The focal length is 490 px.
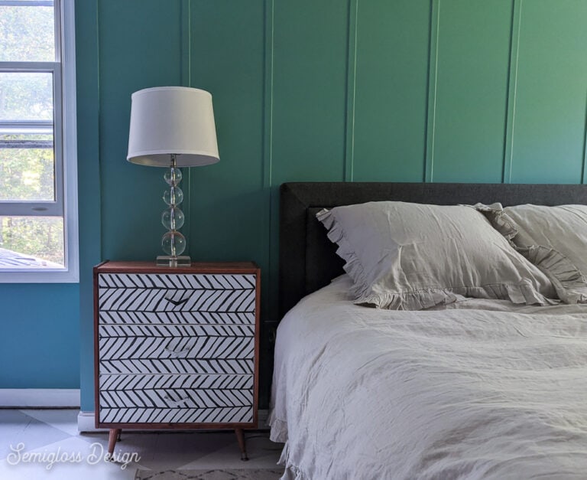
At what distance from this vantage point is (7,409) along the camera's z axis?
2504mm

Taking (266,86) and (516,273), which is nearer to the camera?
(516,273)

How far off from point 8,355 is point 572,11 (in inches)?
134

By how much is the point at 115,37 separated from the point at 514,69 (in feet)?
6.37

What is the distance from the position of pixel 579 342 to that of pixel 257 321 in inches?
46.0

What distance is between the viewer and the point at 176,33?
228cm

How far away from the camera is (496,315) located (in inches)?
57.9

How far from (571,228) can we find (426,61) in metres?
1.05

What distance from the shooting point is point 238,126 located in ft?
7.65

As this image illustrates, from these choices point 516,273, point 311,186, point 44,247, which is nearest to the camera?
point 516,273

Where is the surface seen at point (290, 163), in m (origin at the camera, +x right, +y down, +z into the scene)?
(-0.01, -0.37, 2.36)

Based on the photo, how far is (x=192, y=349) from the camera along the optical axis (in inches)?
77.7

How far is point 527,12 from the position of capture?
2434 mm

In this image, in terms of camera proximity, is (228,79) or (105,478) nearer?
(105,478)

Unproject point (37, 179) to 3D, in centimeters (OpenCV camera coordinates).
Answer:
(-138, -33, 263)

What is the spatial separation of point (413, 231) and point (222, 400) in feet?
3.37

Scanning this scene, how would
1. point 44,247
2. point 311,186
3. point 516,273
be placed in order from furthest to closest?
point 44,247, point 311,186, point 516,273

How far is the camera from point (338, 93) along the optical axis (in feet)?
7.73

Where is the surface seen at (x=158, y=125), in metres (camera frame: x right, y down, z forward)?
(-0.54, -0.46, 1.95)

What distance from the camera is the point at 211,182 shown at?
2340 millimetres

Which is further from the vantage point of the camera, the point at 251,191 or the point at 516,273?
the point at 251,191

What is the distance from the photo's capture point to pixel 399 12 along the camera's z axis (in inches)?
92.7

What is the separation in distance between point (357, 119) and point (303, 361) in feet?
4.34
